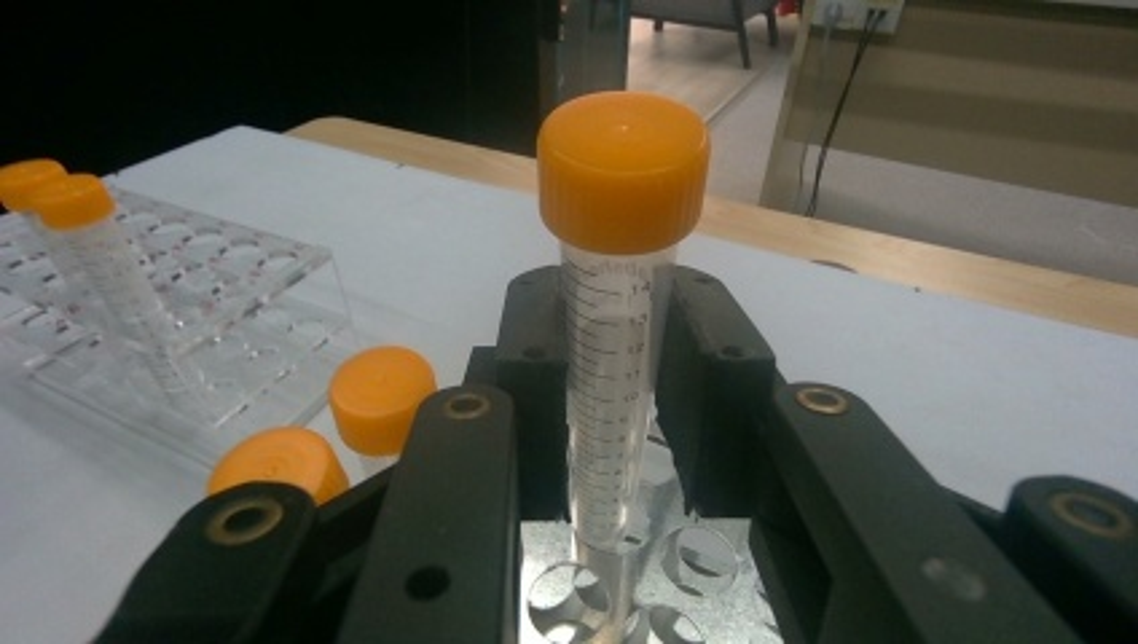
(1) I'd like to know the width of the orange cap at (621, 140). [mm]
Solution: My estimate is 18 mm.
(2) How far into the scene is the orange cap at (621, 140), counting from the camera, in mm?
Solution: It's 62 mm away.
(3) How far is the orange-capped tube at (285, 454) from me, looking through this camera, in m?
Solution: Approximately 0.099 m.
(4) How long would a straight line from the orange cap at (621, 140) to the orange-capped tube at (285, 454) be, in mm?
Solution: I get 78 mm.
